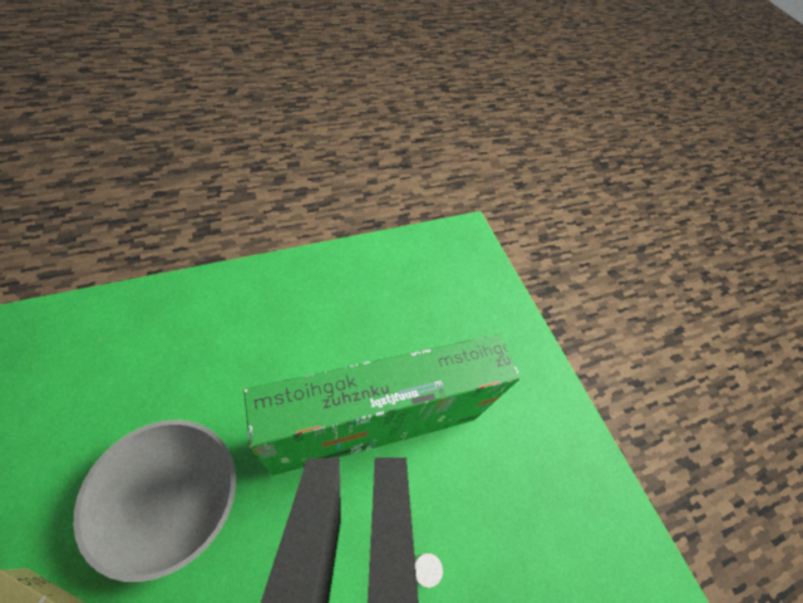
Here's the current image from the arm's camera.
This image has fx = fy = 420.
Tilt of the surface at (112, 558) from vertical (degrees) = 32 degrees
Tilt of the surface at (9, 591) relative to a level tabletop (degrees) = 0 degrees
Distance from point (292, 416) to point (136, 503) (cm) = 14.5 cm
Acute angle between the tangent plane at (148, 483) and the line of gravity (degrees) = 90 degrees
